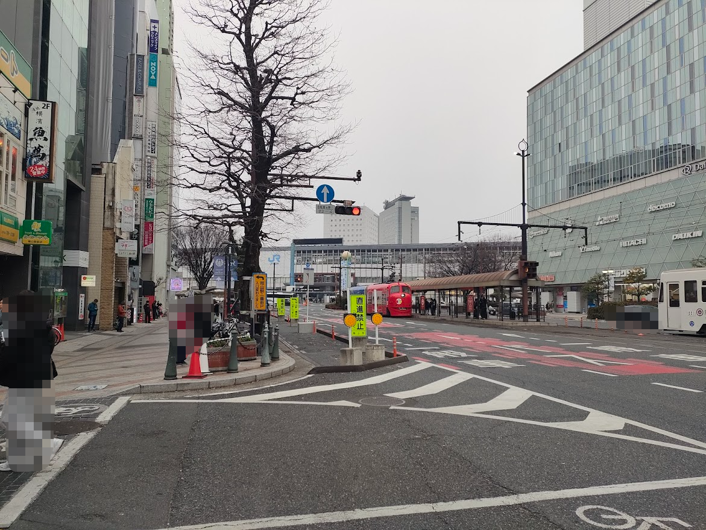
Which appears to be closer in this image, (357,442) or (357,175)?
(357,442)

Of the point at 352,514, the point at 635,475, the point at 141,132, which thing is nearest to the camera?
the point at 352,514

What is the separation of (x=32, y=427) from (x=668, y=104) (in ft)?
215

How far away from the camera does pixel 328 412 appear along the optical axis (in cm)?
766

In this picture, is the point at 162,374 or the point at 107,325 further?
the point at 107,325

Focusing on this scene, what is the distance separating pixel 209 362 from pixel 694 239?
172 feet

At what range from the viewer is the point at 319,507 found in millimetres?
4090

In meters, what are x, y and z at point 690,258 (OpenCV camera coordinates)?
(32.54, -0.58, 49.12)

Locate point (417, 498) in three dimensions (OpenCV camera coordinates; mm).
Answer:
(543, 1963, 4289)

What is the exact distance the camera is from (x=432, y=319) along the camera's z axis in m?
40.8

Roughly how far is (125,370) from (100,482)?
8.58 metres

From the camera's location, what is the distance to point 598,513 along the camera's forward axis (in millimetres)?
3939

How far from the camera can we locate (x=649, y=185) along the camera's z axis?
55.9 metres

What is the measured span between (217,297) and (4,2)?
2921cm

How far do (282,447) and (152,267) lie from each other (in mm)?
54498

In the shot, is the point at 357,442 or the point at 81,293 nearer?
the point at 357,442

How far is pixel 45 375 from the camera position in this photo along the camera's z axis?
500cm

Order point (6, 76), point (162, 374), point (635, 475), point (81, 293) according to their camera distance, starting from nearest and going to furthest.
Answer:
point (635, 475), point (162, 374), point (6, 76), point (81, 293)

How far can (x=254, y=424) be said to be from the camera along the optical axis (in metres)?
6.93

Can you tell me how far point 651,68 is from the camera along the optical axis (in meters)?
58.0

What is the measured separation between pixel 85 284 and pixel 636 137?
59240mm

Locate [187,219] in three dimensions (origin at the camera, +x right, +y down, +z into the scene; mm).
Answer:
(-5625, -1560, 17359)

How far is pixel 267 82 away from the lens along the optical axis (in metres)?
17.2
